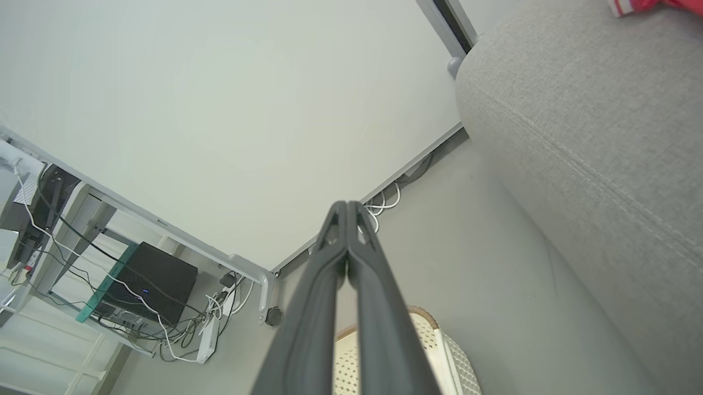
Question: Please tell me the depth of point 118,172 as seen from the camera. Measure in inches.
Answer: 29.8 in

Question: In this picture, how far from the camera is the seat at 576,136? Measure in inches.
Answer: 8.1 in

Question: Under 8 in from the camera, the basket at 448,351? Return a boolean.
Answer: false

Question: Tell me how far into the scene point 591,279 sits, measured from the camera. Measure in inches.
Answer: 9.3 in

